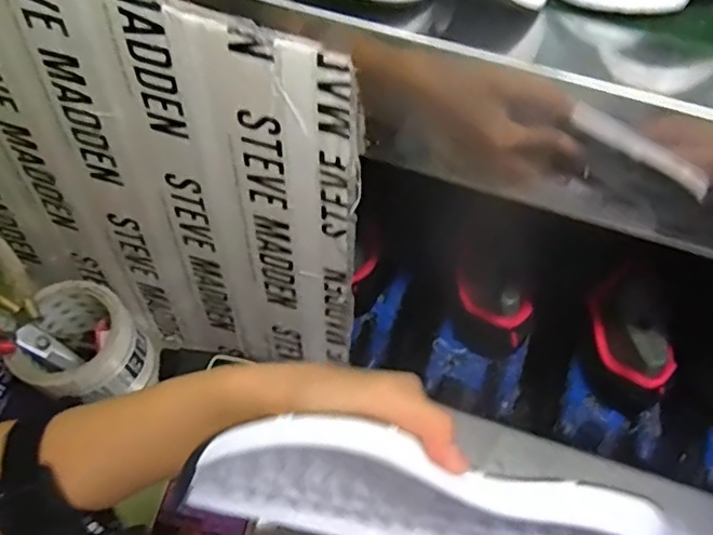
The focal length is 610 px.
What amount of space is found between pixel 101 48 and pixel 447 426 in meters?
0.282

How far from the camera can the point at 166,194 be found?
1.426 ft

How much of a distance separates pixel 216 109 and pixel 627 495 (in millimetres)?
312

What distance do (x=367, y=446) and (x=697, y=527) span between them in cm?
37.6

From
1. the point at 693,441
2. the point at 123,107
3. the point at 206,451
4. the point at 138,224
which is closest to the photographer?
the point at 206,451

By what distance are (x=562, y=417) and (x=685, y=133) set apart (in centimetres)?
28.3

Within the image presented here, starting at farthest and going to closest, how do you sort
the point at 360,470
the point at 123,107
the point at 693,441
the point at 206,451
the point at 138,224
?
the point at 693,441 → the point at 138,224 → the point at 123,107 → the point at 360,470 → the point at 206,451

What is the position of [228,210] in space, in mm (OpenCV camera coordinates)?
(-85, -37, 424)

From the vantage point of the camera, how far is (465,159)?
18.20 inches

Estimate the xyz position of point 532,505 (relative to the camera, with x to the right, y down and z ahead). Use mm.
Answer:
(92, 124, 302)

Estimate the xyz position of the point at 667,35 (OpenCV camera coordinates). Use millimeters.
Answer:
(159, -118, 312)

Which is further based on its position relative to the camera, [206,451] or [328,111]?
[328,111]

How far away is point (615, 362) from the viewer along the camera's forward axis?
0.528m

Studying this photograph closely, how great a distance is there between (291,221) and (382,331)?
0.260 meters

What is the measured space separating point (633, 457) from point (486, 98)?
36.8 centimetres

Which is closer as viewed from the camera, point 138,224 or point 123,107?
point 123,107

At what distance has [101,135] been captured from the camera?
418mm

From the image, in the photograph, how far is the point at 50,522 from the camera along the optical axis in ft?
1.082

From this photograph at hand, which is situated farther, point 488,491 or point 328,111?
point 328,111

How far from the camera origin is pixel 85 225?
50.5 cm

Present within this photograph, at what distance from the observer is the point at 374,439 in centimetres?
29.1

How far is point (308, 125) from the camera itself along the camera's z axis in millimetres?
344

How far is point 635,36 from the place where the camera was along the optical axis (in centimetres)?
31.4
